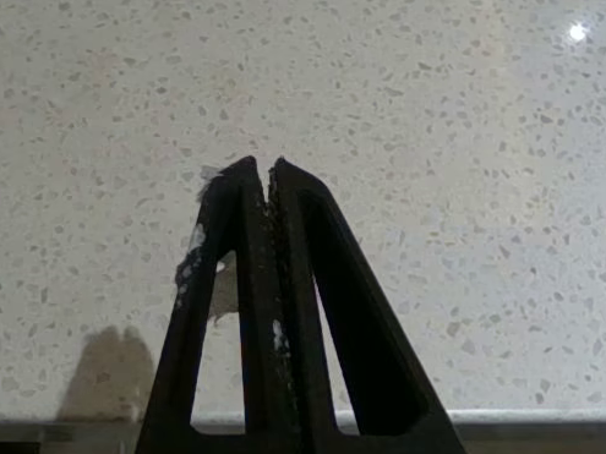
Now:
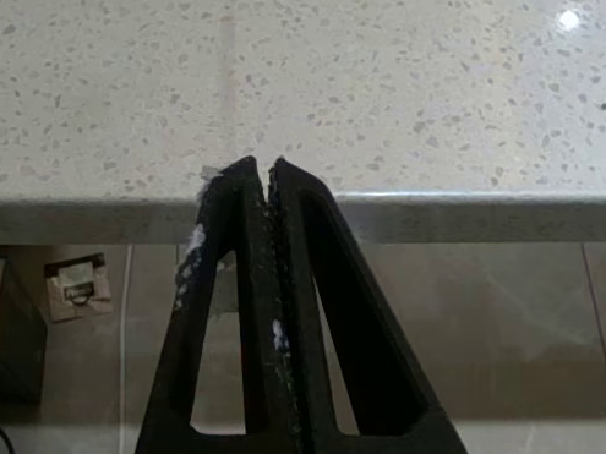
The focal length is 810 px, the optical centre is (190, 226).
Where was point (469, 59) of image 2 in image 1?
[509, 242]
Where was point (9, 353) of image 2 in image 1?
hidden
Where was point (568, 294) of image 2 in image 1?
hidden
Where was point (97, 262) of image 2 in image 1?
hidden
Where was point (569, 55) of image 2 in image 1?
out of view
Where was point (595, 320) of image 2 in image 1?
out of view
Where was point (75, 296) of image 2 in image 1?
hidden
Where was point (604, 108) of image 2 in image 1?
out of view
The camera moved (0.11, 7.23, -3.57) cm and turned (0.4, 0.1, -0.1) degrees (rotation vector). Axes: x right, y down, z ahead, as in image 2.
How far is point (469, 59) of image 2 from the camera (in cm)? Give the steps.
Same point in image 1: (509, 242)
Lens distortion: small
Without the rotation = (509, 242) rotated by (-0.4, -0.1, 0.1) degrees = (507, 248)
Disparity in y = 248 - 59 = 189 px
Pixels from centre = 248 - 226 = 22 px
Depth = (focal length · move down - pixels from centre · move ahead) / disparity = (810 · 7.23 - 22 · (-3.57)) / 189 = (5856.3 - (-78.54)) / 189 = 5934.84 / 189 = 31.4 cm
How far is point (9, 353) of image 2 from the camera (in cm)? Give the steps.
Same point in image 1: hidden, so can't triangulate
Depth by eye ≈ 101.3 cm
